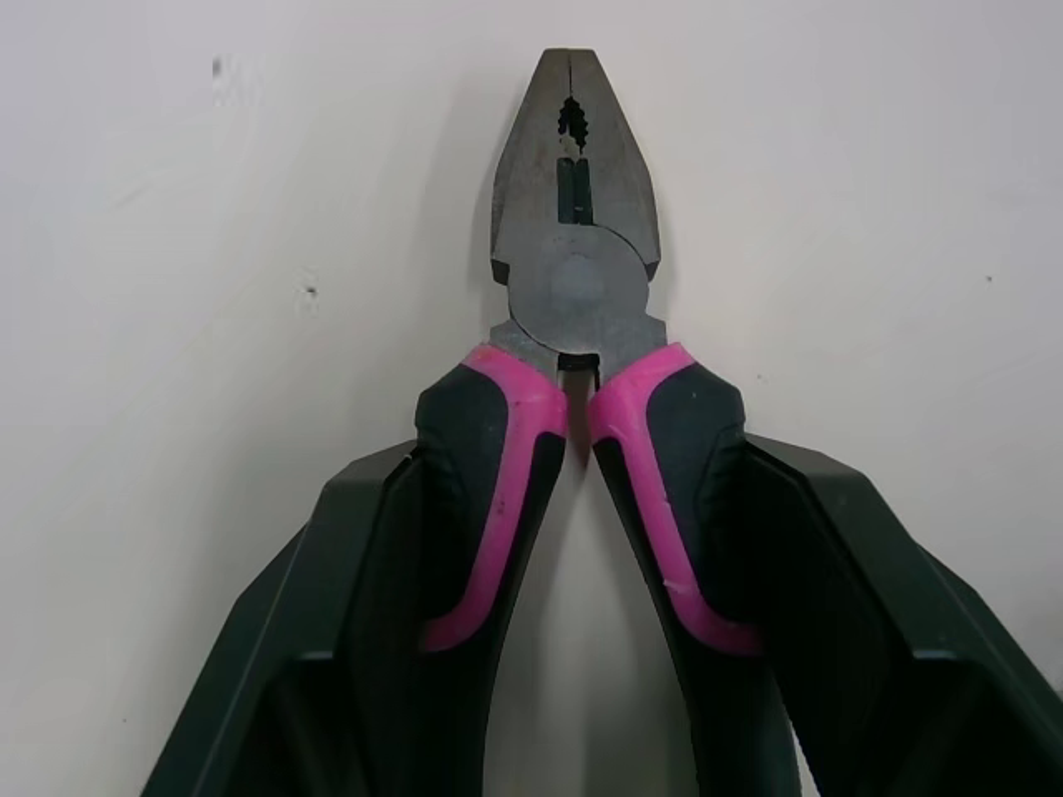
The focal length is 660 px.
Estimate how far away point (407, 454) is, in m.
0.086
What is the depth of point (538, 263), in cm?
10.2
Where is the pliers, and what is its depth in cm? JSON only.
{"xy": [573, 208], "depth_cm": 10.5}
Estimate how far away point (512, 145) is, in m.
0.110
